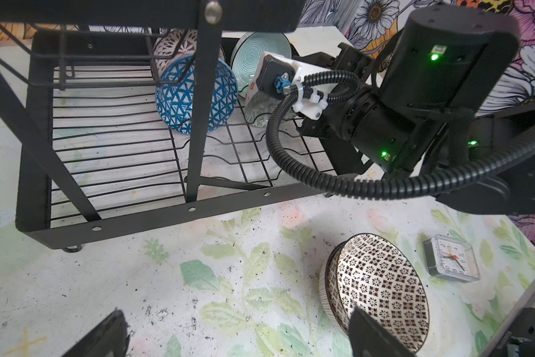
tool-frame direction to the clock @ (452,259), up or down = down
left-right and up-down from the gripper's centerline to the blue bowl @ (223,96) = left: 1.8 cm, up: 6.0 cm
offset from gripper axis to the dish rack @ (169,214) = left: 7.6 cm, down: 4.5 cm
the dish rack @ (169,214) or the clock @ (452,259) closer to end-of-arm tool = the dish rack
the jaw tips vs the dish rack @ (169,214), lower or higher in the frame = lower
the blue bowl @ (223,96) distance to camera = 32.6 cm
